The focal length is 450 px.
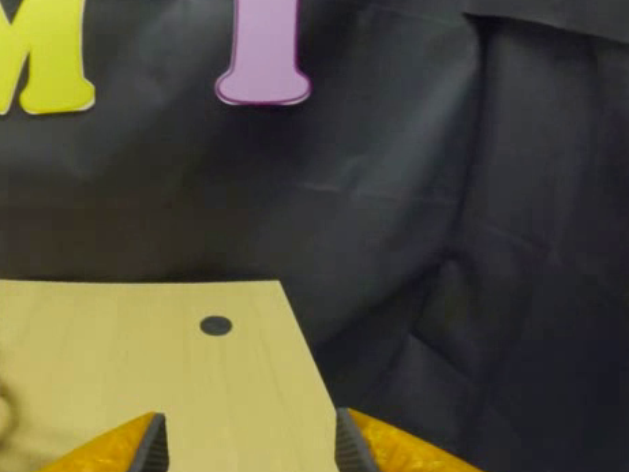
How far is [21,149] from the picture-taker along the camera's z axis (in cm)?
62.8

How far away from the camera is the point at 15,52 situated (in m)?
0.554

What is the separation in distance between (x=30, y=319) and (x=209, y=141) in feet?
1.592

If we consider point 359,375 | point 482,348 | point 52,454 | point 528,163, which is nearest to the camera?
point 52,454

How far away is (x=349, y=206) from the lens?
33.84 inches

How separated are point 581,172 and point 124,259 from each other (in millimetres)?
913

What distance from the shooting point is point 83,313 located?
677 mm

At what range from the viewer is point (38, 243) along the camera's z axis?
0.722 m

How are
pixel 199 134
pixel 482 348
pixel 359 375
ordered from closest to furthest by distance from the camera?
pixel 199 134
pixel 482 348
pixel 359 375

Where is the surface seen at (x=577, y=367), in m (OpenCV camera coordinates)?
(0.553, 0.303, 0.724)

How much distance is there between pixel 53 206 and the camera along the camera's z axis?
69.0 centimetres

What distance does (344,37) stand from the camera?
707 millimetres

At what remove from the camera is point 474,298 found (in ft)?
3.114

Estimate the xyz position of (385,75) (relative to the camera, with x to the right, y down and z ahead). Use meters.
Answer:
(0.146, -0.348, 0.774)

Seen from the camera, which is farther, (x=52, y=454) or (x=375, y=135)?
(x=375, y=135)

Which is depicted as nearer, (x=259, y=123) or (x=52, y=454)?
(x=52, y=454)

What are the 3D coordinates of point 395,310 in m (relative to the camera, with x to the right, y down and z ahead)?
(0.204, 0.209, 1.044)

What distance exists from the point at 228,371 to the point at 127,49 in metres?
0.605

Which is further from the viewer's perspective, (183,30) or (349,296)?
(349,296)

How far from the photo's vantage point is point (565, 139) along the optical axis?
0.724 meters

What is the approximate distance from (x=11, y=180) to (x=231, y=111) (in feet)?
1.444

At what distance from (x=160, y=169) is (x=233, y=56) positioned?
0.841ft

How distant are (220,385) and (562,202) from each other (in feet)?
2.369
